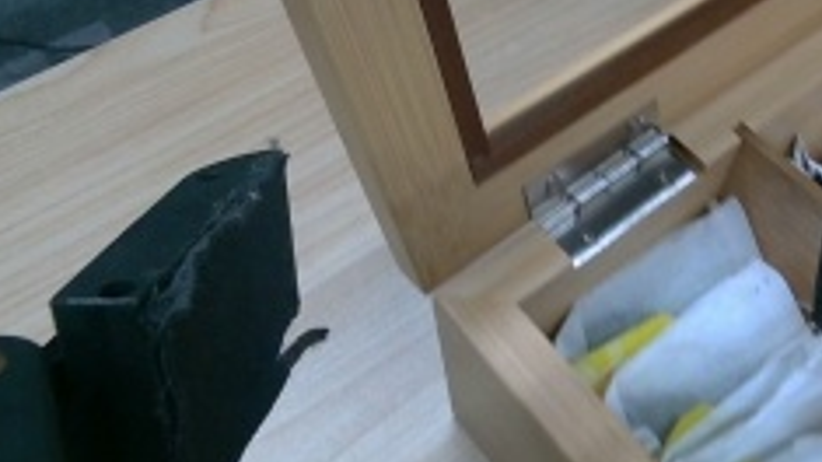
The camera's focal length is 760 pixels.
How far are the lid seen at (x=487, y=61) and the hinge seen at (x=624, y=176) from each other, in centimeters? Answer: ~13.2 centimeters.
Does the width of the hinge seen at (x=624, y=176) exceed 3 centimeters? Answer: Nope.
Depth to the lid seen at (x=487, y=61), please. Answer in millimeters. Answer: ~285 millimeters.
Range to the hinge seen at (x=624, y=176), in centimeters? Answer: ~16.7 centimeters.
